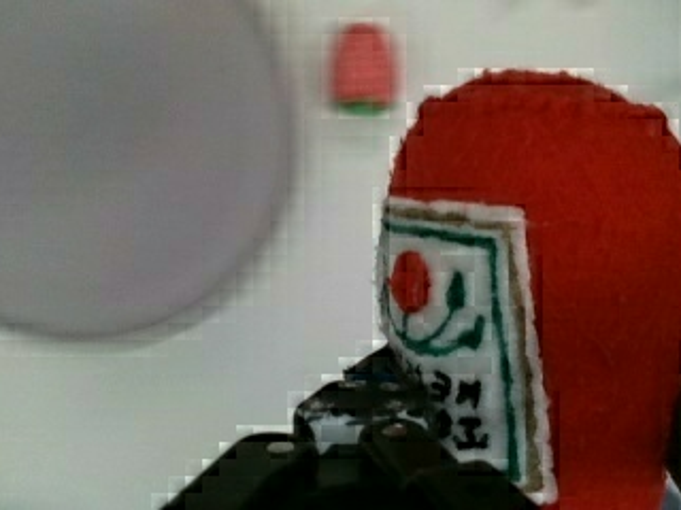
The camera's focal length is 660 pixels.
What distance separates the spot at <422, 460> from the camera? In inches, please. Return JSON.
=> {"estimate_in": 3.9}
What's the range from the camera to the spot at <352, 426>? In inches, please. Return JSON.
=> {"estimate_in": 4.5}
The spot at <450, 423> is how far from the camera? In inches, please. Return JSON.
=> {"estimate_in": 5.1}
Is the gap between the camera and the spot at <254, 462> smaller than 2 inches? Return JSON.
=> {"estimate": false}
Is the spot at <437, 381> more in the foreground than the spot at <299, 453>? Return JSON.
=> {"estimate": false}
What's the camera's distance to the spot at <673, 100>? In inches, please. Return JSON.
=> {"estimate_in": 15.4}
